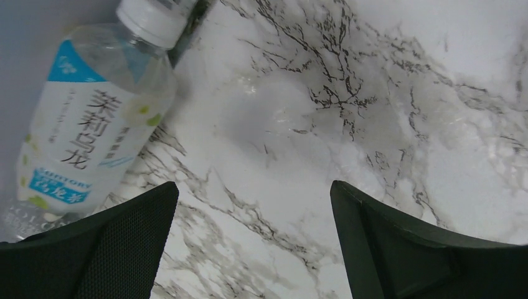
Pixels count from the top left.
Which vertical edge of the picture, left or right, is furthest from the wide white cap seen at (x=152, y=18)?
Right.
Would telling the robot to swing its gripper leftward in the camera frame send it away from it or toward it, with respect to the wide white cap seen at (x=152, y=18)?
Toward it.
